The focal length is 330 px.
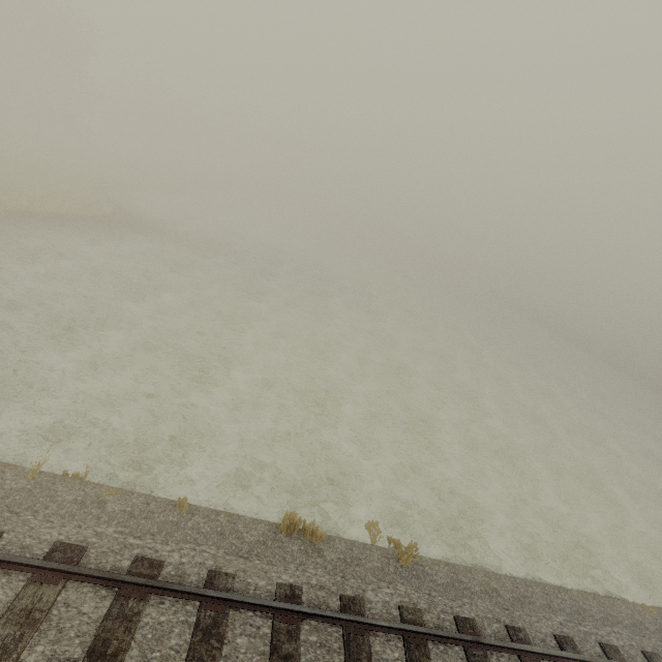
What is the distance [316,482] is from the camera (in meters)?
11.2

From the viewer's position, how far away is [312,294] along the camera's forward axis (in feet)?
91.8

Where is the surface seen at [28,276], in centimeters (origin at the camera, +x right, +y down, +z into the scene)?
(-1356, -243, 1484)

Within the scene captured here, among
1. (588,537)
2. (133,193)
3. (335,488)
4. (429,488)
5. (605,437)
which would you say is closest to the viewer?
(335,488)

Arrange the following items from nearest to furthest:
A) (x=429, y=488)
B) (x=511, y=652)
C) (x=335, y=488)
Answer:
(x=511, y=652)
(x=335, y=488)
(x=429, y=488)

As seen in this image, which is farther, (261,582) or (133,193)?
(133,193)

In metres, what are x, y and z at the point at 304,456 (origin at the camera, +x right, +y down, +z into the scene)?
(-0.96, 4.57, 12.04)

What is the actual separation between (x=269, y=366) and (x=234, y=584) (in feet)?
34.1

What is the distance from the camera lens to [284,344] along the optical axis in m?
18.8

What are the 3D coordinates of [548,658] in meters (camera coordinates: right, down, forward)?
(4.94, 7.43, 7.52)

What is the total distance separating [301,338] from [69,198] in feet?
66.0

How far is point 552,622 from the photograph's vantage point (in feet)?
27.8

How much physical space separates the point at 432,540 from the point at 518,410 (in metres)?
16.0

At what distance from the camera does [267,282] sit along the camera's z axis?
26.1 metres

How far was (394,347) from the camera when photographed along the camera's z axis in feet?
81.6

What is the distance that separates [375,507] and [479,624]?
13.5 ft

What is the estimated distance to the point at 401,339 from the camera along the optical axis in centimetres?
2677

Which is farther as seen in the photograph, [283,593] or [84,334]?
[84,334]

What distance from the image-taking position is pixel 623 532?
15.2 metres

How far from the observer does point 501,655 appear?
727cm

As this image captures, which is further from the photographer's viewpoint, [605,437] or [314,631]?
[605,437]
